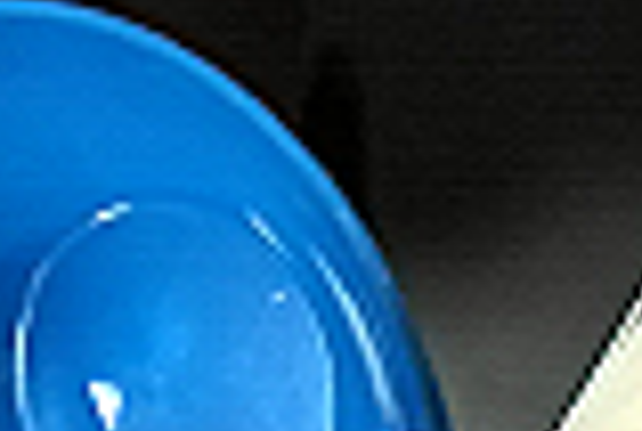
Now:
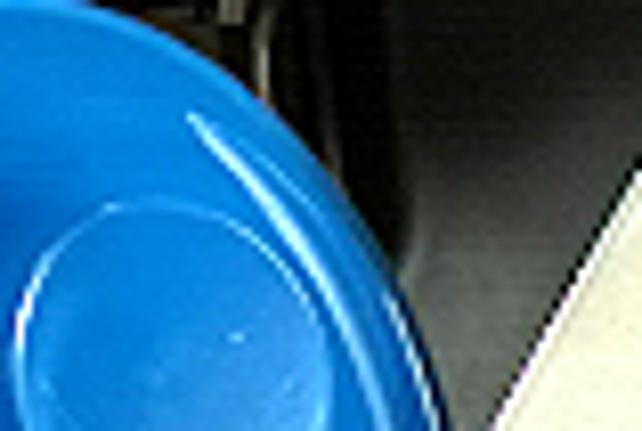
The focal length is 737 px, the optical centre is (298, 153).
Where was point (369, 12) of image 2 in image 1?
[352, 172]
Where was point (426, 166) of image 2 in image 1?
hidden
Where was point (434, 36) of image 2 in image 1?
[412, 203]
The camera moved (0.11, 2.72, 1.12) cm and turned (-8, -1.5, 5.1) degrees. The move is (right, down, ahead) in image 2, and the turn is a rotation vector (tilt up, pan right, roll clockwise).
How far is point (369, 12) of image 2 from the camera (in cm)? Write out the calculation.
Same point in image 1: (352, 172)
Lens distortion: small
Corrected for the turn = (352, 172) rotated by (8, 1.5, -5.1) degrees = (369, 63)
Parallax in y = 63 - 12 = 51 px
Pixels from centre = 63 - 153 = -90 px
Depth = (focal length * move down - pixels from centre * move ahead) / parallax = (737 * 2.72 - (-90) * 1.12) / 51 = (2004.64 - (-100.8)) / 51 = 2105.44 / 51 = 41.3 cm
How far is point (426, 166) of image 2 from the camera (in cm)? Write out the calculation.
Same point in image 1: hidden, so can't triangulate
Estimated depth: about 39.9 cm
